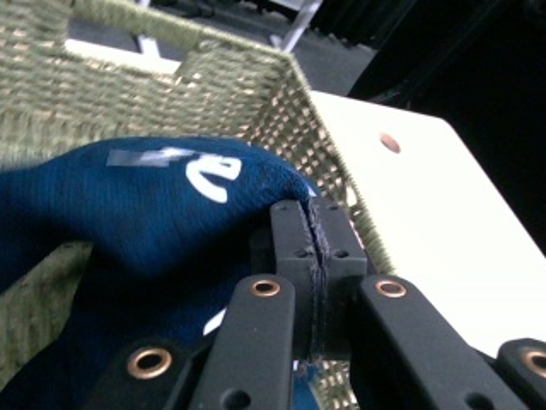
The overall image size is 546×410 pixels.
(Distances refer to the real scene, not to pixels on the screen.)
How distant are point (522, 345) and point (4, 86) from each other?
33.5cm

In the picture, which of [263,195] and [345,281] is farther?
[263,195]

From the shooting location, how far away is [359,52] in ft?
8.612

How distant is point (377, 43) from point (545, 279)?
243.8cm

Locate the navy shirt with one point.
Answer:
(121, 212)

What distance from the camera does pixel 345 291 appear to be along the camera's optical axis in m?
0.083

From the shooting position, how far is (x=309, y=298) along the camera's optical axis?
0.083 meters

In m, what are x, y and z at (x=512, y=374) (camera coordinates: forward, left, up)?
(0.055, -0.036, -0.025)

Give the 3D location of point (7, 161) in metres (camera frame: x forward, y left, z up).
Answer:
(0.266, 0.193, 0.032)

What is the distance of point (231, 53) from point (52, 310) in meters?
0.224

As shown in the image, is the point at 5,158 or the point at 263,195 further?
the point at 5,158

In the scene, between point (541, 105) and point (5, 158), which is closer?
point (5, 158)

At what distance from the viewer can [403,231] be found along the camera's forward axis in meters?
0.465

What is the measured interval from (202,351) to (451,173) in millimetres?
652

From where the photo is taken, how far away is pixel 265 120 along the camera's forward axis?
0.350m

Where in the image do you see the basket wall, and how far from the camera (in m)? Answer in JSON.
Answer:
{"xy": [166, 84], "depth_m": 0.306}

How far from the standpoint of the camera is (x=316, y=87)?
6.659ft

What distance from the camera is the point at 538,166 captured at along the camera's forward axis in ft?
4.378

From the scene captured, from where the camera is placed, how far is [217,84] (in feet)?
1.045
